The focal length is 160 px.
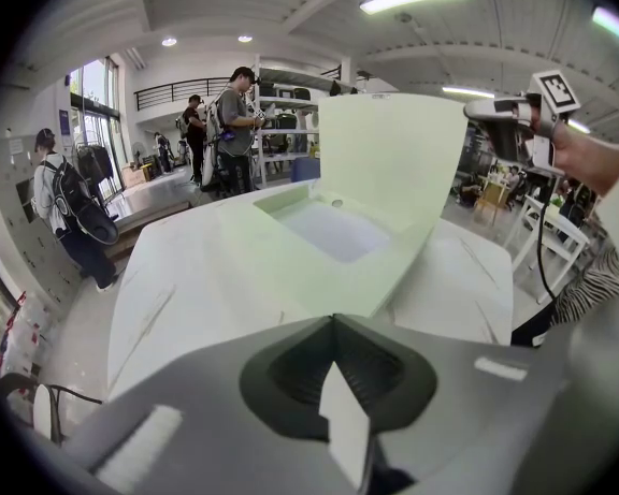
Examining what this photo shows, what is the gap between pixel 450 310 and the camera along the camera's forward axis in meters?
0.160

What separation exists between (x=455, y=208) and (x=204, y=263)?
3.654 m

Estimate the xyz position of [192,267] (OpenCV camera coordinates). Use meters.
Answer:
(-0.196, 0.036, 0.246)

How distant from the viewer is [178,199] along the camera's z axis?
7.371ft

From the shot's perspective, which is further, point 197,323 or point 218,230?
point 218,230

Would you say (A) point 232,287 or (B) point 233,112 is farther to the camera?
(B) point 233,112

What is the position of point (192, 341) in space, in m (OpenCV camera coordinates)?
(-0.132, 0.106, 0.150)

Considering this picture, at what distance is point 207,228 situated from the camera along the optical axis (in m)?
0.350

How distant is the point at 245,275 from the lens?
0.235 metres

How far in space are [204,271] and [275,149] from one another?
3.411 meters

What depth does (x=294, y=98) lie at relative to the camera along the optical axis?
1819 millimetres

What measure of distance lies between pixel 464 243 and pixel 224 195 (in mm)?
2590

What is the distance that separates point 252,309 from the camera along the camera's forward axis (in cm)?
18.9

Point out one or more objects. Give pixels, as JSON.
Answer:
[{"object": "folder", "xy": [301, 255]}]

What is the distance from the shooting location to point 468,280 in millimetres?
191

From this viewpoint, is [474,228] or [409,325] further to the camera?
[474,228]

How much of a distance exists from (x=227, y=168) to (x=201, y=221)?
1380 mm

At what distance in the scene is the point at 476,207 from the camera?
2.193 metres
